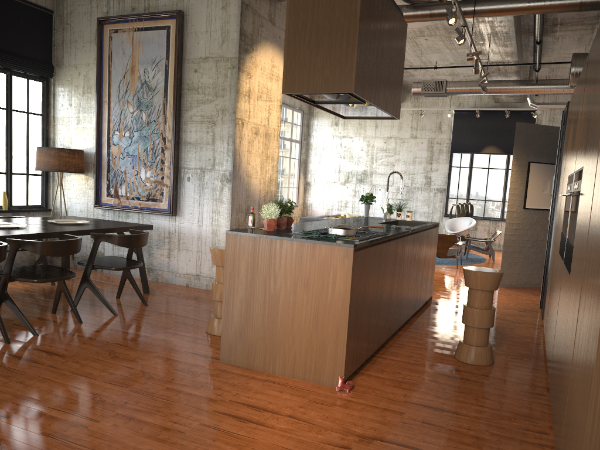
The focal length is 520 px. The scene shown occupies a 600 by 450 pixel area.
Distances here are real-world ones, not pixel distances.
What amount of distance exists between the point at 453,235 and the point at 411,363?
23.7 ft

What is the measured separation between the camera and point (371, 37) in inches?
180

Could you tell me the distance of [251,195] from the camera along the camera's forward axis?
27.4 feet

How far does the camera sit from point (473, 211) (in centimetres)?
1660

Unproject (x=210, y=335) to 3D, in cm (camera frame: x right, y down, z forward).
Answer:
(-100, 104, 577)

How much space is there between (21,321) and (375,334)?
3649 mm

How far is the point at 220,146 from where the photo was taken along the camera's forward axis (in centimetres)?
782

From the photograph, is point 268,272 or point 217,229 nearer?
point 268,272

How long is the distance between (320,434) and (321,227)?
8.77ft

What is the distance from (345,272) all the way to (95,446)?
7.38ft

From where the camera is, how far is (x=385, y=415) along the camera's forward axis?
13.2 feet

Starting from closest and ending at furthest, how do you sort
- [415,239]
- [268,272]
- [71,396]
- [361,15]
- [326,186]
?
[71,396] → [361,15] → [268,272] → [415,239] → [326,186]

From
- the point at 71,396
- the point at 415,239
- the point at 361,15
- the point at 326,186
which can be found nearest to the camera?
the point at 71,396

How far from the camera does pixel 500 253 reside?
15.9 metres

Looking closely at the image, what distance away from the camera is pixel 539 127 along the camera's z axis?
9792 millimetres

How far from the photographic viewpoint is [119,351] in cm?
506

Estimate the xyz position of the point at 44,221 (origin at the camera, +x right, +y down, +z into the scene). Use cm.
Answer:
(-348, -27, 707)

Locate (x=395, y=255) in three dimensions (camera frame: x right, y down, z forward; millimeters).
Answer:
(1061, 149, 5749)

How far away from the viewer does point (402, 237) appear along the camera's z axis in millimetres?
6039

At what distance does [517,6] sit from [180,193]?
218 inches

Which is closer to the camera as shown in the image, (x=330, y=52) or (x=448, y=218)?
(x=330, y=52)

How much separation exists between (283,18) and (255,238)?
18.1ft

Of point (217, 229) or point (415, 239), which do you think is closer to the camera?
point (415, 239)
